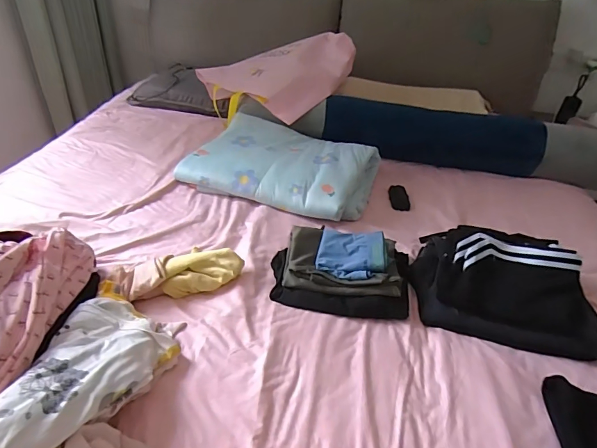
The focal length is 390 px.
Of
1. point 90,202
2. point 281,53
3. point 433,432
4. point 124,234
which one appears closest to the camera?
point 433,432

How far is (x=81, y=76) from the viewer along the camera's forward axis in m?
1.813

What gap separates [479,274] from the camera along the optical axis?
79.6 centimetres

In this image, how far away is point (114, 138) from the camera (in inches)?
52.93

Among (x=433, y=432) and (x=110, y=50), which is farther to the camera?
(x=110, y=50)

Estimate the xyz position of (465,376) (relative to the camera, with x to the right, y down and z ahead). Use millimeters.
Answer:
(287, 262, 688)

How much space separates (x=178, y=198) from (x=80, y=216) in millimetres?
248

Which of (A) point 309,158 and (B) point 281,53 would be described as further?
(B) point 281,53

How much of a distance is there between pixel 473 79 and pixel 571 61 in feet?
1.414

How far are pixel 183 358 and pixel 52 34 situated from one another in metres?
1.640

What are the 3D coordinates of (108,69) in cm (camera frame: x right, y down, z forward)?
(-98.8, -80.4, 201.2)

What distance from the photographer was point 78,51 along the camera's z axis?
1.762 metres

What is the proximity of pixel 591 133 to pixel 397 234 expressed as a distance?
688mm

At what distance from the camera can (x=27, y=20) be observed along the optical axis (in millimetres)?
1556

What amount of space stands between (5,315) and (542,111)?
2.120 m

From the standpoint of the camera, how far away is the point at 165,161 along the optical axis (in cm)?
126.2

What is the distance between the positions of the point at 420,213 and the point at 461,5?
109.8cm

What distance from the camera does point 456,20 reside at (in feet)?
5.655

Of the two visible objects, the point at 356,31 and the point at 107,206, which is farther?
the point at 356,31

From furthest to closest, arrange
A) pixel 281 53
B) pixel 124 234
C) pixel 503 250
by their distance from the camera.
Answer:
pixel 281 53, pixel 124 234, pixel 503 250

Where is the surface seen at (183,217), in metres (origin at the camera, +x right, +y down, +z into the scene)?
(-0.296, -0.017, 1.004)

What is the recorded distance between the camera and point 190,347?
2.248 ft

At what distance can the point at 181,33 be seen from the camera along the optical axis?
1.789 metres
